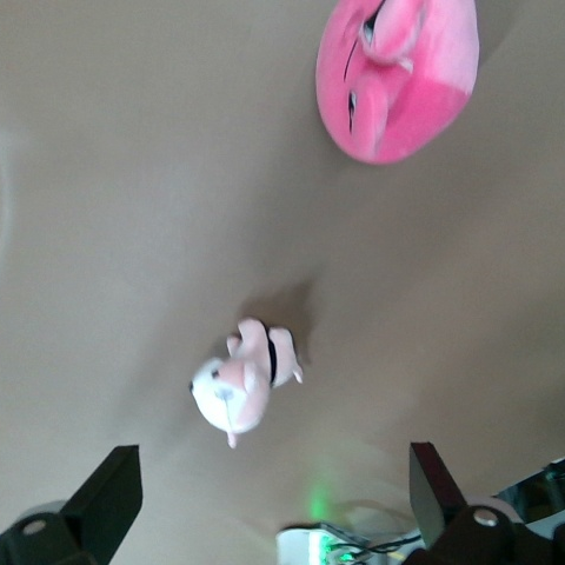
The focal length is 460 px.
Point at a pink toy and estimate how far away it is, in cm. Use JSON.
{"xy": [398, 59], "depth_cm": 35.1}
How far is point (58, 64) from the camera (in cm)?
53.0
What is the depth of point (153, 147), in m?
0.583
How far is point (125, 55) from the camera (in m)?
0.518
